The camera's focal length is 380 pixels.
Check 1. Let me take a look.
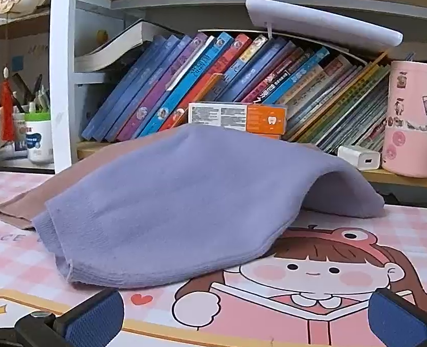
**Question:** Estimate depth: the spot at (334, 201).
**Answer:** 43.0 centimeters

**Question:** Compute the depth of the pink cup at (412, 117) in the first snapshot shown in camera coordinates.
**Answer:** 46.6 centimeters

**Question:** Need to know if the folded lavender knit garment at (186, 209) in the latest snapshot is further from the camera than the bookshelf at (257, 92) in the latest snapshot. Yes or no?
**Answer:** no

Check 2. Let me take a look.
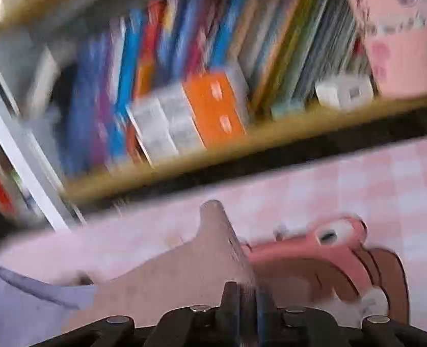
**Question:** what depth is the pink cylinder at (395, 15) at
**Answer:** 28.9 centimeters

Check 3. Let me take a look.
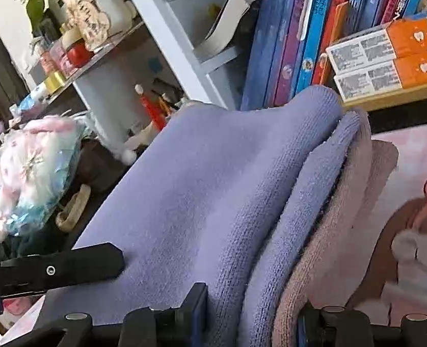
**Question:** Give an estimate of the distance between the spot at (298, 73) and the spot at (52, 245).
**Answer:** 53.9 centimeters

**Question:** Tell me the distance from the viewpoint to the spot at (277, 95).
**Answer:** 61.5 centimeters

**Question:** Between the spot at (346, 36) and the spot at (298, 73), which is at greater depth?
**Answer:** the spot at (298, 73)

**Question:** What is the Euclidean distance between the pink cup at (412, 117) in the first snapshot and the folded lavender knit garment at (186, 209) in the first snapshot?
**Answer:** 33.4 centimeters

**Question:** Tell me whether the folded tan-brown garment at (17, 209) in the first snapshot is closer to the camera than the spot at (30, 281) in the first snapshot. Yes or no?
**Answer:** no

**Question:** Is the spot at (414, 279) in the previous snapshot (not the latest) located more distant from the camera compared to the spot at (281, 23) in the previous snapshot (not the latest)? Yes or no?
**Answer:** no

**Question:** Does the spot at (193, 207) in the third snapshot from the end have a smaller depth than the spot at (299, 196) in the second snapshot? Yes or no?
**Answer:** no

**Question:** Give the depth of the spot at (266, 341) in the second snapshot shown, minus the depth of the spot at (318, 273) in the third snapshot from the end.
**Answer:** -22.4 centimeters

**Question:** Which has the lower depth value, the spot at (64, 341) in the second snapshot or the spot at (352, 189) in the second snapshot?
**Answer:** the spot at (64, 341) in the second snapshot

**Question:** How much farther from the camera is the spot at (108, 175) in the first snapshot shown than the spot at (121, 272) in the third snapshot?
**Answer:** 20.6 centimeters

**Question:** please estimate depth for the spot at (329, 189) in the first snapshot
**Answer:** 42.0 centimeters

